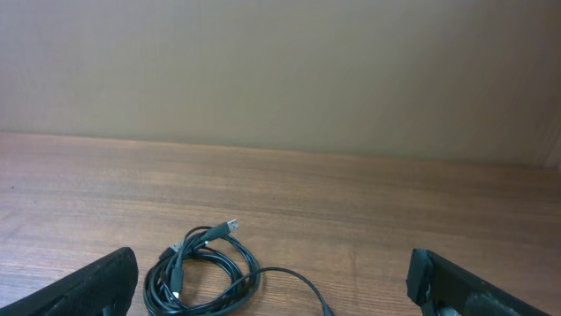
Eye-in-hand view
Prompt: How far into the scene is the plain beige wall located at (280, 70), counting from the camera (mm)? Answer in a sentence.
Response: The image puts the plain beige wall located at (280, 70) at a depth of 578 mm.

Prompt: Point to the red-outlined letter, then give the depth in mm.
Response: There isn't a red-outlined letter in this view.

